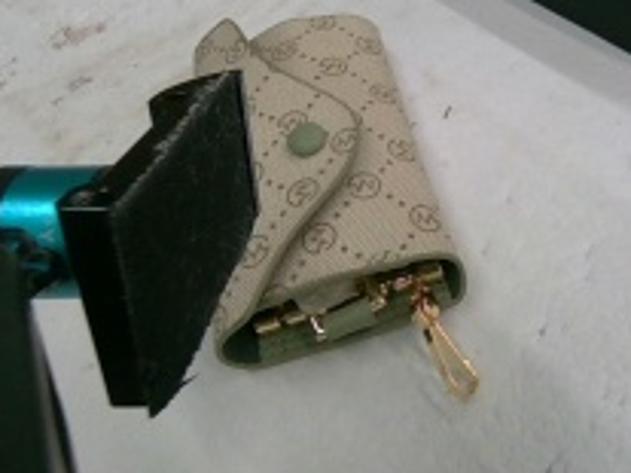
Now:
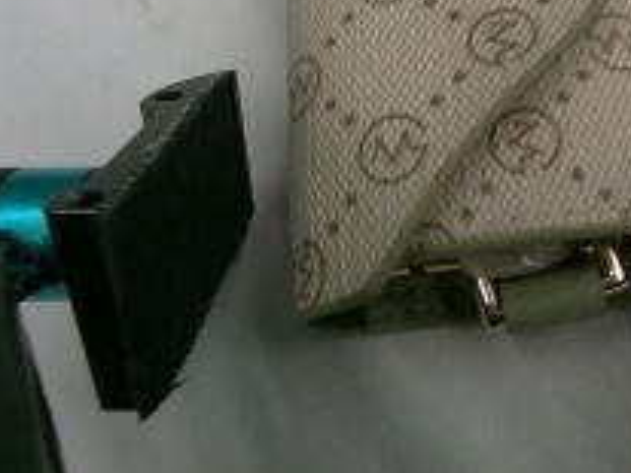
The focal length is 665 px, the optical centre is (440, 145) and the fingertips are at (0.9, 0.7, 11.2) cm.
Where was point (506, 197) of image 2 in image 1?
[311, 265]
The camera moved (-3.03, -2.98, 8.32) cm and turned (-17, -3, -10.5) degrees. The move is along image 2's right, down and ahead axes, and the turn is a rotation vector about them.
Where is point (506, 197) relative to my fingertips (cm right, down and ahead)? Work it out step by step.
Match in image 1: (311, 265)
Lens distortion: small
Without the rotation = (311, 265) rotated by (17, 3, 10.5) degrees = (346, 45)
Parallax in x = 346 - 506 = -160 px
Pixels from centre = 346 - 440 = -94 px
Depth = (focal length × move right - pixels from centre × move ahead) / parallax = (665 × (-3.03) - (-94) × 8.32) / (-160) = (-2014.95 - (-782.08)) / (-160) = -1232.87 / (-160) = 7.7 cm
Right of the camera = (x - centre x) × depth / focal length = (506 - 440) × 7.7 / 665 = 0.8 cm
Down from the camera = (y - centre y) × depth / focal length = (197 - 145) × 7.7 / 665 = 0.6 cm
Offset = (right, down, depth) - fingertips = (0.8, 0.6, 7.7) - (0.9, 0.7, 11.2) = (-0.1, -0.1, -3.5) cm
Is that point where the fingertips would close? maybe
